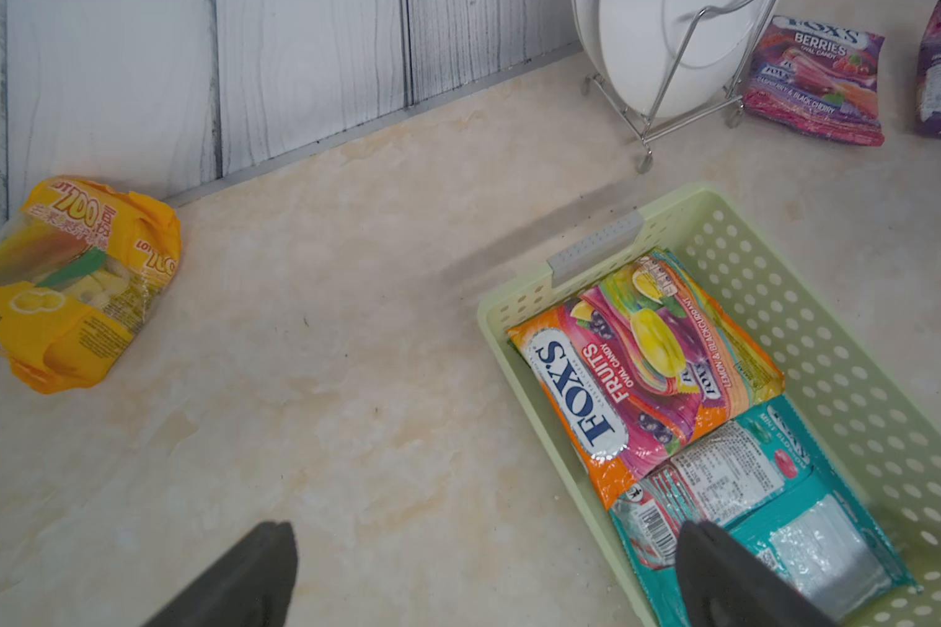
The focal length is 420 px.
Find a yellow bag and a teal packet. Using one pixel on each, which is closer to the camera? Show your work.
Yellow bag: pixel (51, 302), depth ≈ 34.2 cm
Teal packet: pixel (757, 480), depth ≈ 28.3 cm
Compare the depths: 28.3 < 34.2
Answer: teal packet
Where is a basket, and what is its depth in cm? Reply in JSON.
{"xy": [923, 513], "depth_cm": 25.6}
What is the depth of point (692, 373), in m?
0.293
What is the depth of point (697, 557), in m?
0.082
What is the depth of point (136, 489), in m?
0.335
